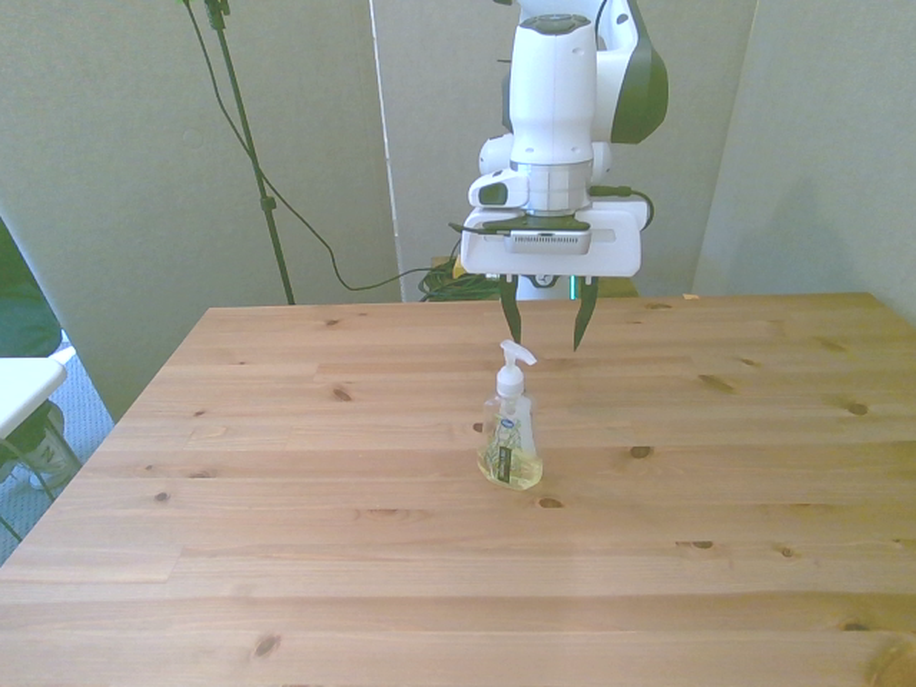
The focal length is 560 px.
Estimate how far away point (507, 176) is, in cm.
58.9
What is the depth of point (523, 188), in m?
0.572
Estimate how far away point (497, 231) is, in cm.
62.3
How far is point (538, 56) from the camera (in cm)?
51.7
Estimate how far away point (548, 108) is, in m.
0.530
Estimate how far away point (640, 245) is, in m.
0.597
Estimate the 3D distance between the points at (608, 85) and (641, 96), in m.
0.036
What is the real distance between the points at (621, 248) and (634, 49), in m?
0.218
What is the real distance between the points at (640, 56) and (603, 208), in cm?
16.7
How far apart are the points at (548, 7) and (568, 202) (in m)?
0.325
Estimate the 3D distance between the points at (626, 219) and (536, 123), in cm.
13.8
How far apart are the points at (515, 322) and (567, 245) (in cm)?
11.4
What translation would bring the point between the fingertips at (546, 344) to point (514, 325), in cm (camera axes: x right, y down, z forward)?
-4.0, -2.2, -1.5
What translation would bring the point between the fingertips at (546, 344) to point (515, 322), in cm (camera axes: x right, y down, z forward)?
-3.9, -2.6, -1.7
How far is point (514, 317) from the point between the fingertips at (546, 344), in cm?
5.6
